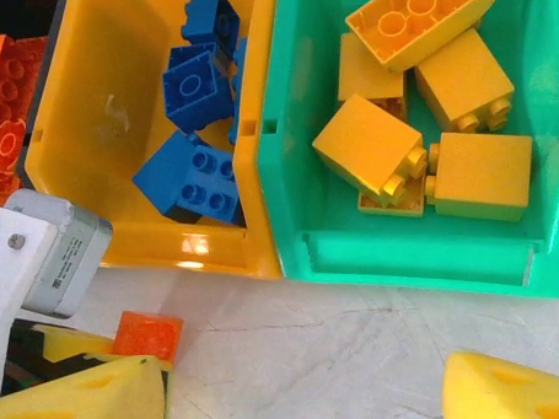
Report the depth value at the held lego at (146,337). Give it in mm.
Estimated at 252 mm.

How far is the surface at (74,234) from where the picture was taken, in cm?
17.6 cm from the camera.

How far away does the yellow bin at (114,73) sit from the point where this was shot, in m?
Around 0.276 m.

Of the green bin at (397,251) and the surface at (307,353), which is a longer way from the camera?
the surface at (307,353)

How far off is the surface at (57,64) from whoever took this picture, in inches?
The depth is 9.7 in.

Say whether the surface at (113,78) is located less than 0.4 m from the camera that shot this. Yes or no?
yes

